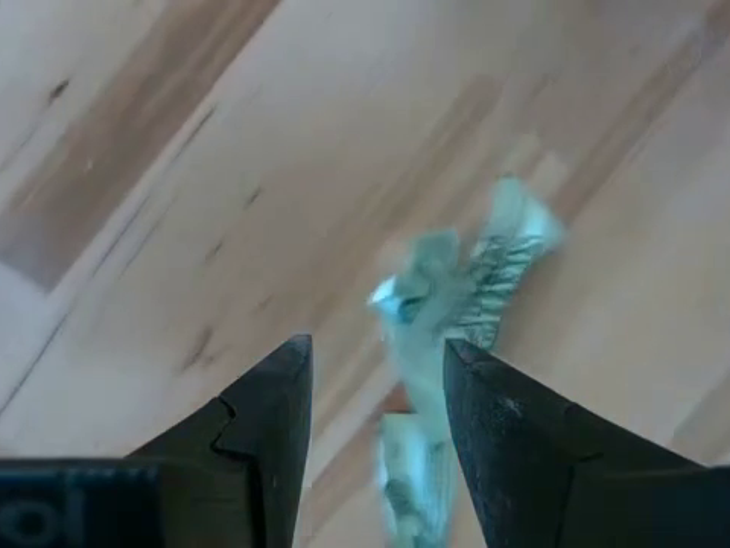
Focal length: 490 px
<question>From this vantage point, how far off is the crumpled Stevia packet at [458, 289]?
A. 45 mm B. 77 mm C. 26 mm D. 132 mm</question>
<answer>D</answer>
<question>How far away from the viewer does pixel [266, 186] sit?
A. 122 mm B. 703 mm C. 219 mm D. 393 mm</question>
<answer>A</answer>
<question>how far away is pixel [266, 186] from the crumpled Stevia packet at [458, 289]
A. 90 mm B. 56 mm C. 22 mm D. 35 mm</question>
<answer>B</answer>
